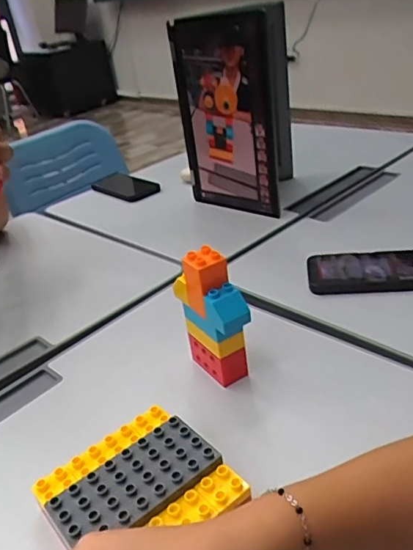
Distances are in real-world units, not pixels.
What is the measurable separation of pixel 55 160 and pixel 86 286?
807 mm

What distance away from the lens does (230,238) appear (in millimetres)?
945

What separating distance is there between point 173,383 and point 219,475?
16.0cm

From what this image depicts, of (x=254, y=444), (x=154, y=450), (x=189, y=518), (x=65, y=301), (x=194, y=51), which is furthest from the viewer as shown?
(x=194, y=51)

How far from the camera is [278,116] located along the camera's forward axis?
0.992 m

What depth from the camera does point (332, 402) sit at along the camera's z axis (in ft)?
1.649

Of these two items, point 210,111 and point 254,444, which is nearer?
point 254,444

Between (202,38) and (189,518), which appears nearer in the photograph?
(189,518)

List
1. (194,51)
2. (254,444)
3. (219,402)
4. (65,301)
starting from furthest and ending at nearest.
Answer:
(194,51) → (65,301) → (219,402) → (254,444)

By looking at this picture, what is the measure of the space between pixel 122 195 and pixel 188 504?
76.5 centimetres

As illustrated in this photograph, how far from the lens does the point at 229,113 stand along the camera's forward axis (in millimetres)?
831

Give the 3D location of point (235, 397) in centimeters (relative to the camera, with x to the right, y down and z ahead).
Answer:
(2.9, 12.3, 51.3)

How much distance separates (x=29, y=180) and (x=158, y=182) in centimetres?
50.7

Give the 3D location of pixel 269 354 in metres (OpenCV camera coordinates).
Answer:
(0.069, 0.087, 0.557)

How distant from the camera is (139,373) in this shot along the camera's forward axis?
568 millimetres

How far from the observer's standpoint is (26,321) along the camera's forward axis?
687 millimetres

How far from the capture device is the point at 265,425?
475 mm

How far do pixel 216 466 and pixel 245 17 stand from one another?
59.4 centimetres

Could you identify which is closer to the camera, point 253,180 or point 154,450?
point 154,450

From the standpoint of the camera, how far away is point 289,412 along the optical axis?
0.500m

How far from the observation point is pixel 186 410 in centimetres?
50.0

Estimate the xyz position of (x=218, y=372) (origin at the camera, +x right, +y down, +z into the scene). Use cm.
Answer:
(1.3, 10.0, 52.4)

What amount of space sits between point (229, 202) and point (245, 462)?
551 millimetres
